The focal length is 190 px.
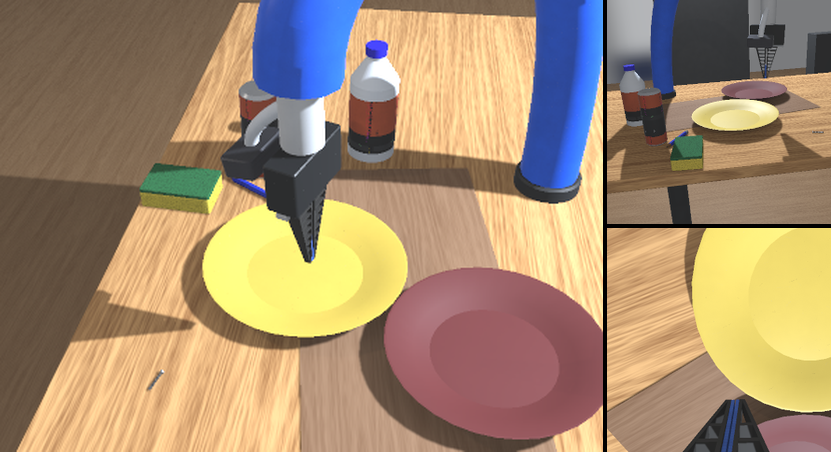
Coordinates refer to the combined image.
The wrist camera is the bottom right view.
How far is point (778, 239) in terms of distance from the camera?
0.571 ft

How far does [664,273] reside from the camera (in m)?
0.205

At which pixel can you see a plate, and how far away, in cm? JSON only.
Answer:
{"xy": [818, 281], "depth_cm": 17.9}

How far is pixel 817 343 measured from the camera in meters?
0.197

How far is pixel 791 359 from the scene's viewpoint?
0.673 feet

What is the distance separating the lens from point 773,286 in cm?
18.7

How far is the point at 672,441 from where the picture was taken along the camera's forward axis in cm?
25.7
